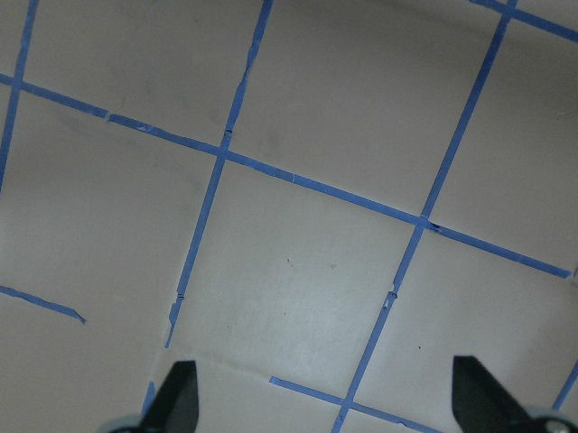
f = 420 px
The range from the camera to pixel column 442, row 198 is 47.0 cm.
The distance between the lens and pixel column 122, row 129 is 46.5 cm.
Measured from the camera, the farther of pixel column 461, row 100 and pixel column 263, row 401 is pixel column 263, row 401.
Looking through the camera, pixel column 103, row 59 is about 45.2 cm away.
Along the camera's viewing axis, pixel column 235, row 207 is 47.9 cm out.
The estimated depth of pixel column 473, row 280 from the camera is 48.8 cm.
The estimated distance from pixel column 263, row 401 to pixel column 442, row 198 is 33.1 cm.
